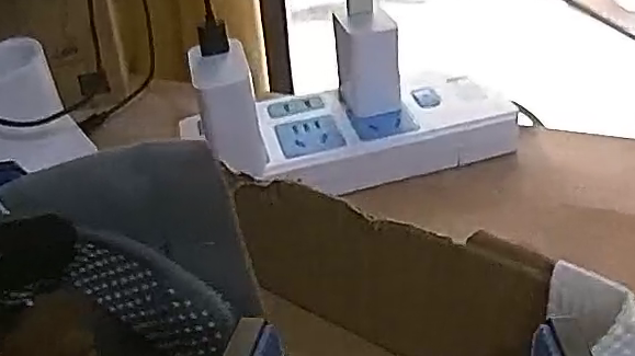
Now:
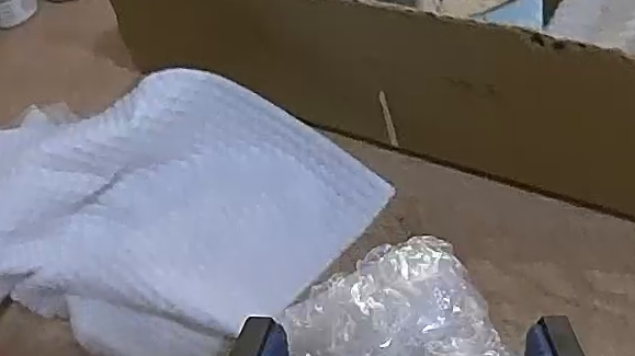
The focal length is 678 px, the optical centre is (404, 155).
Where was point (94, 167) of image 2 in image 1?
out of view
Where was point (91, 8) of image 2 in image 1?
out of view
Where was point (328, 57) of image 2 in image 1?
out of view
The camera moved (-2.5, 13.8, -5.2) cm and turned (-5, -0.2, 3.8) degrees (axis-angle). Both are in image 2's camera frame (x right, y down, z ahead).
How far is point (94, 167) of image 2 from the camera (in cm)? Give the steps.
In image 1: out of view, so can't triangulate
Estimated depth ~ 19.4 cm
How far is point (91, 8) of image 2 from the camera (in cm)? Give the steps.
In image 1: out of view, so can't triangulate
Estimated depth ~ 37.8 cm
